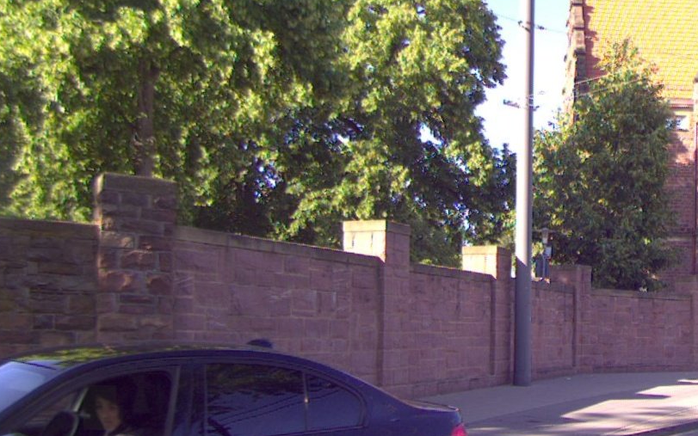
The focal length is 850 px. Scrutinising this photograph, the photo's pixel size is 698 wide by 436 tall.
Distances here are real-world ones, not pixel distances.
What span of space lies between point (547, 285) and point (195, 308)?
1108 centimetres

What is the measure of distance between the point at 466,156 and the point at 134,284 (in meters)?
23.8

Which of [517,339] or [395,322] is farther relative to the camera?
[517,339]

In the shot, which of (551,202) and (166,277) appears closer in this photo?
(166,277)

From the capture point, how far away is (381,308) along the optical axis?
514 inches

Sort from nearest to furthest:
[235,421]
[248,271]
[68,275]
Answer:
[235,421], [68,275], [248,271]

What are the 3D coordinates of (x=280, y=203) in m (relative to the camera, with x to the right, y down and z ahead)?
(-2.79, -0.54, 37.99)

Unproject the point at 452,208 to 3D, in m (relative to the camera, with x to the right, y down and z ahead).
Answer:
(4.75, -0.45, 39.17)

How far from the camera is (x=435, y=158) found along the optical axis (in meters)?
34.5

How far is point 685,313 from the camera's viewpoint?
22.6 m

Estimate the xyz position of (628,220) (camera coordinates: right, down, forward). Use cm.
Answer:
(836, -2, 2471)

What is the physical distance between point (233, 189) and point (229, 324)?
28.4 meters

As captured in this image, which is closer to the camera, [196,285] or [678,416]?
[196,285]

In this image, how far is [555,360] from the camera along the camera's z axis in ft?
63.8

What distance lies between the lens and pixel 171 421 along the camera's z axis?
17.4 ft

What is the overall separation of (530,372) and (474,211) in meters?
16.6

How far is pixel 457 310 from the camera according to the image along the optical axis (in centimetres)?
1531

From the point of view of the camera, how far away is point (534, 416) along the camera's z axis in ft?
37.0

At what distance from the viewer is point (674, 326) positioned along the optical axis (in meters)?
22.4

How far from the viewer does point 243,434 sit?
4632 mm

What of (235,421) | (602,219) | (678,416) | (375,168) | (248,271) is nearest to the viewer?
(235,421)

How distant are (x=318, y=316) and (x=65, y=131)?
11.8 meters

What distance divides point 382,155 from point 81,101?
15.3 meters
